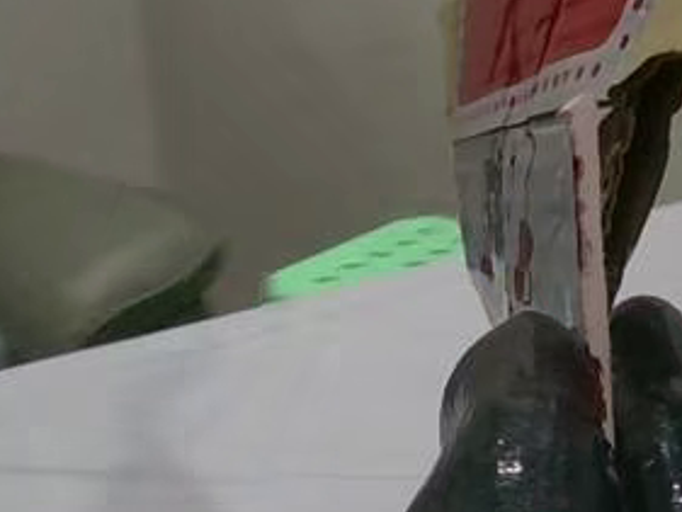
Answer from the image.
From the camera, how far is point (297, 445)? 328 mm
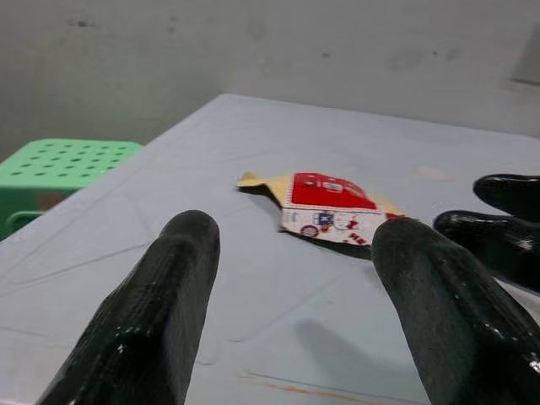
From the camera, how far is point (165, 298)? 62 mm
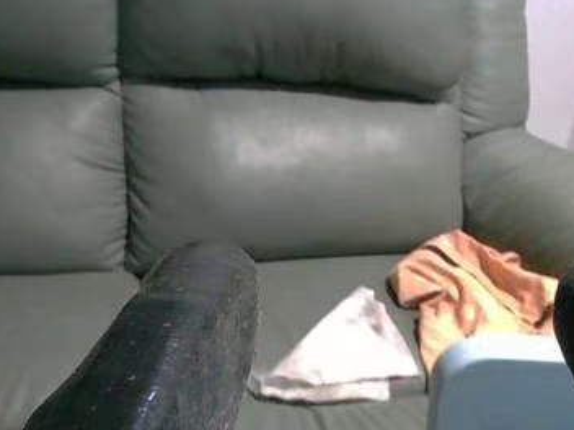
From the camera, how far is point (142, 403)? 63 mm
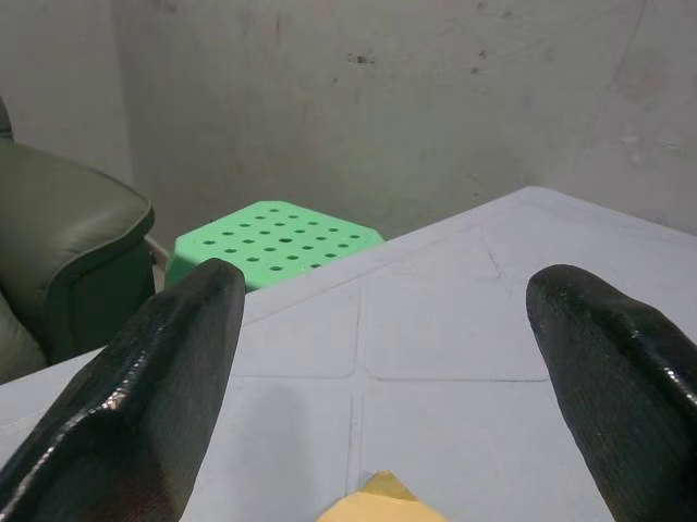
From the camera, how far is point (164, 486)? 65 mm
